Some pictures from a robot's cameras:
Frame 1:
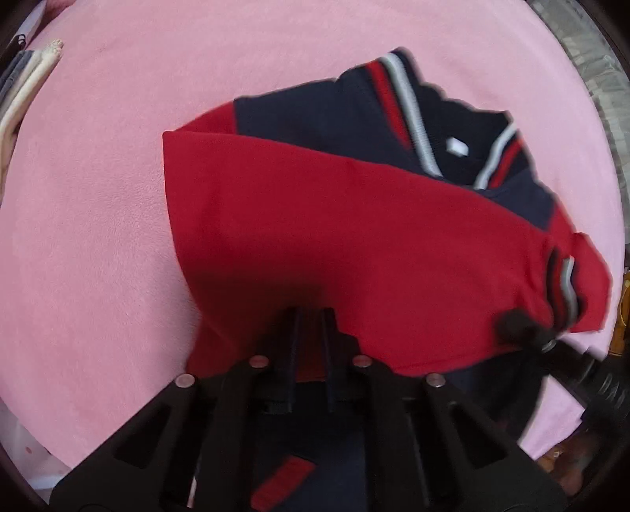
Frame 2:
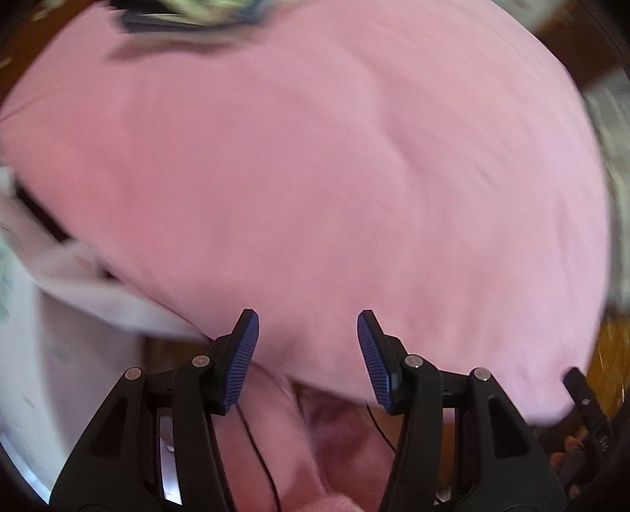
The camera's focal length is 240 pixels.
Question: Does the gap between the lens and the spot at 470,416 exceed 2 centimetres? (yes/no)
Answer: Yes

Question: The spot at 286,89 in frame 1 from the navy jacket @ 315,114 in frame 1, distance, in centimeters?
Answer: Looks like 3.0 centimetres.

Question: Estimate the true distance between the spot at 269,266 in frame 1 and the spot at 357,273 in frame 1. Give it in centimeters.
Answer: The distance is about 5.1 centimetres.

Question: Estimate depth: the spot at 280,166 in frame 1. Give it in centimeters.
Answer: The spot at 280,166 in frame 1 sits about 13.7 centimetres away.

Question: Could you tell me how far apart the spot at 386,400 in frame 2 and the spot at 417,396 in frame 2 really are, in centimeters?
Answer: Roughly 1.3 centimetres in a straight line.

